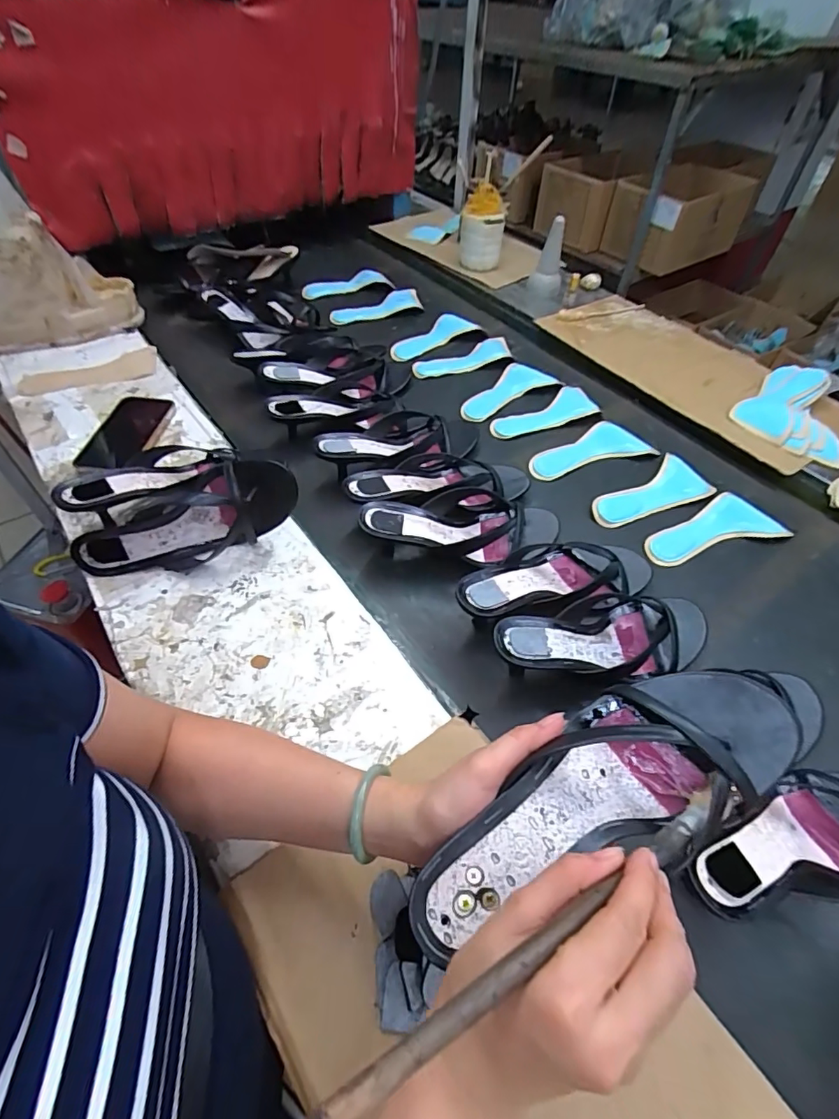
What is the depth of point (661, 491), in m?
0.709
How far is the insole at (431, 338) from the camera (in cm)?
98.2
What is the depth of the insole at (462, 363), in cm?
94.0
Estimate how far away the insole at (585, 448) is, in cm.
77.9
